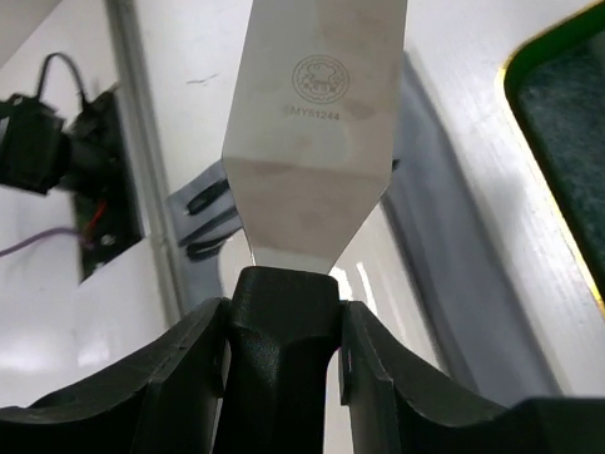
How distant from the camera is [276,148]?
0.18m

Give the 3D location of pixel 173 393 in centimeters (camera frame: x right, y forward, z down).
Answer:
(-2.3, 8.5, 2.9)

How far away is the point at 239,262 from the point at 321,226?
256 mm

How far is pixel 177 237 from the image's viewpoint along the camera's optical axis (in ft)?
1.59

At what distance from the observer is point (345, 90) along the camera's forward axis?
187 millimetres

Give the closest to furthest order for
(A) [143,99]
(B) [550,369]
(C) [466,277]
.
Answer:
(B) [550,369]
(C) [466,277]
(A) [143,99]

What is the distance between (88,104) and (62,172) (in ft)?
0.42

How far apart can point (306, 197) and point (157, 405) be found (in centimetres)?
9.9

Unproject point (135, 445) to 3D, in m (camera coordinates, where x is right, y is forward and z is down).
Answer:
(-0.023, 0.067, 0.030)

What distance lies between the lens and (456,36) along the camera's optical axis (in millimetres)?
366

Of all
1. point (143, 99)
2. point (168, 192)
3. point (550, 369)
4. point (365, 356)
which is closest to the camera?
point (365, 356)

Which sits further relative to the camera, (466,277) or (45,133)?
(45,133)

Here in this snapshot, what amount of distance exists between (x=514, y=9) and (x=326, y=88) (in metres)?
0.23

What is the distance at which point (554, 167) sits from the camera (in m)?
0.31

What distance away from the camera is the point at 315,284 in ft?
0.45

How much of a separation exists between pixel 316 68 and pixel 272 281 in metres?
0.09

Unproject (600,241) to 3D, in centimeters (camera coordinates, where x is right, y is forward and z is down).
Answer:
(17.7, 28.8, 0.9)

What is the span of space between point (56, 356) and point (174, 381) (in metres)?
0.55

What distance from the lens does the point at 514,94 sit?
0.33m

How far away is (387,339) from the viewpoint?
109mm

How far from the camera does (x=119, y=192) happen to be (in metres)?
0.54

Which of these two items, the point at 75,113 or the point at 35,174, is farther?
the point at 75,113

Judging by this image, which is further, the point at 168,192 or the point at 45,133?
the point at 168,192
